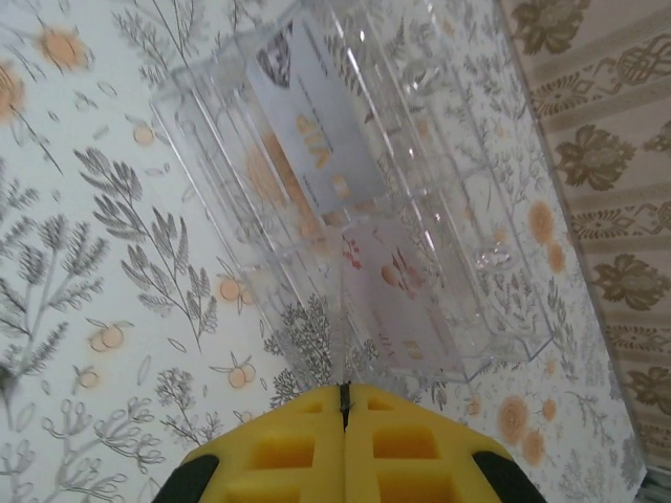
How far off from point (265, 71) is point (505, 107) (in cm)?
25.7

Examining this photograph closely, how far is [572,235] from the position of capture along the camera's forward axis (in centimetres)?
45.6

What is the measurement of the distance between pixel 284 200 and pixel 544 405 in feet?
1.017

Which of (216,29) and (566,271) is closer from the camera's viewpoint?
(216,29)

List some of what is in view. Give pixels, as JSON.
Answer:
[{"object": "clear tray", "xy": [482, 263]}]

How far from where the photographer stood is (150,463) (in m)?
0.196

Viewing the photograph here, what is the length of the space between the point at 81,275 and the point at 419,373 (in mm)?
179

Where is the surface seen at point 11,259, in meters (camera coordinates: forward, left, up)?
(0.172, 0.139, -0.003)

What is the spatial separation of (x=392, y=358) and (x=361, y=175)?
0.362ft

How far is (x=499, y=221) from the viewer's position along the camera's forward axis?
1.160 ft

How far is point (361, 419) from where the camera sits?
73 millimetres

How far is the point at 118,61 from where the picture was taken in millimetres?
199

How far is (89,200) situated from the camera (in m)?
0.189

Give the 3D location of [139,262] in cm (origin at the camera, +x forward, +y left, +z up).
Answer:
(19.9, 9.7, -0.6)

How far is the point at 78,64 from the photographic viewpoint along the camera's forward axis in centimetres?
19.0

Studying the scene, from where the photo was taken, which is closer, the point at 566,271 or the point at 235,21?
the point at 235,21

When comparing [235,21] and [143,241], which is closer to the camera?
[143,241]

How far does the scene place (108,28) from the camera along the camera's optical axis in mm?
198
